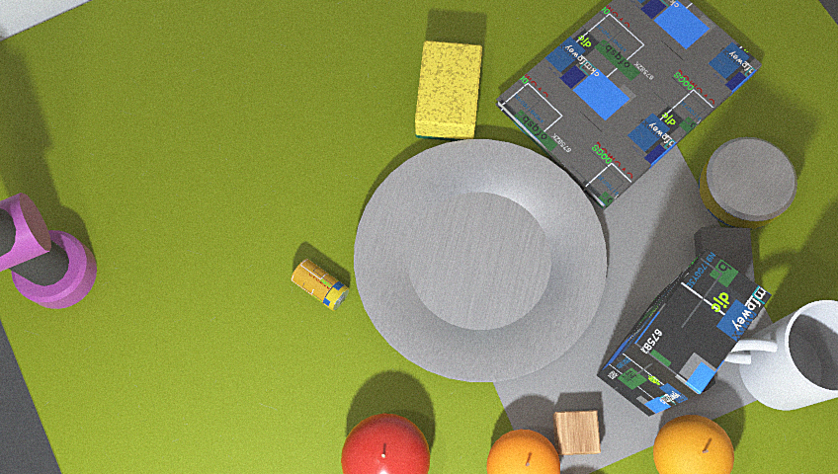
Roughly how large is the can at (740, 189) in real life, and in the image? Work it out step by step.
Physical size ≈ 8.8 cm
Edge pixels: (714, 217), (780, 150)
Size in the image = √((780 - 714)² + (217 - 150)²) = 94 px
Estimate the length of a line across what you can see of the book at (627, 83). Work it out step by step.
Physical size ≈ 15.3 cm
Edge pixels: (578, 29), (679, 140)
Size in the image = √((679 - 578)² + (140 - 29)²) = 150 px
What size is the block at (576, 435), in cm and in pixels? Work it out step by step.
Physical size ≈ 3.8 cm
Edge pixels: (574, 410), (578, 455)
Size in the image = √((578 - 574)² + (455 - 410)²) = 45 px
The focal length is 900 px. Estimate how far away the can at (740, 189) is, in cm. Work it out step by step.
Distance = focal length × physical size / size in the image = 900 × 8.8 / 94 = 84.3 cm
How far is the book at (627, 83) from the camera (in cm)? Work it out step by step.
Distance = focal length × physical size / size in the image = 900 × 15.3 / 150 = 91.8 cm
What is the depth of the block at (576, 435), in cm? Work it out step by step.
Distance = focal length × physical size / size in the image = 900 × 3.8 / 45 = 76.0 cm
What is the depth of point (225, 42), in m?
0.937
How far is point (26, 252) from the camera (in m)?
0.734
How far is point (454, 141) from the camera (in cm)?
88.2
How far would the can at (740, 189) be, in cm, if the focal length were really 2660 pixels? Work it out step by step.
Distance = focal length × physical size / size in the image = 2660 × 8.8 / 94 = 249.0 cm
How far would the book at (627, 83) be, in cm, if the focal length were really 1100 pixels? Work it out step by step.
Distance = focal length × physical size / size in the image = 1100 × 15.3 / 150 = 112.2 cm
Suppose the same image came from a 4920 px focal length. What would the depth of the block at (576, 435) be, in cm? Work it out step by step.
Distance = focal length × physical size / size in the image = 4920 × 3.8 / 45 = 415.5 cm
